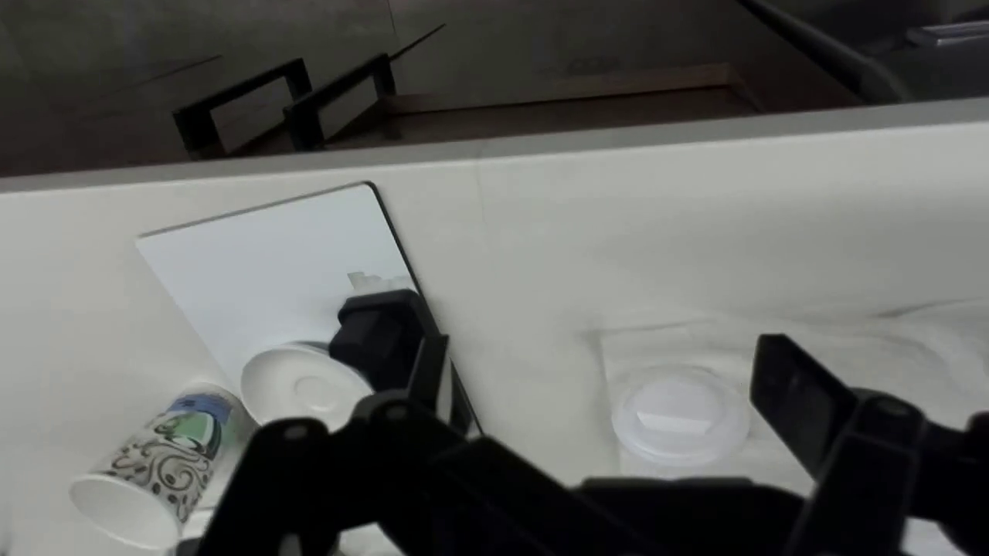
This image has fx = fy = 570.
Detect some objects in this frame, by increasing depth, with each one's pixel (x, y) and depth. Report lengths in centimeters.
1. patterned paper cup: [143, 493], 40.1 cm
2. white plastic lid: [679, 415], 41.9 cm
3. white rectangular board: [249, 283], 42.2 cm
4. white plastic lid: [288, 380], 46.1 cm

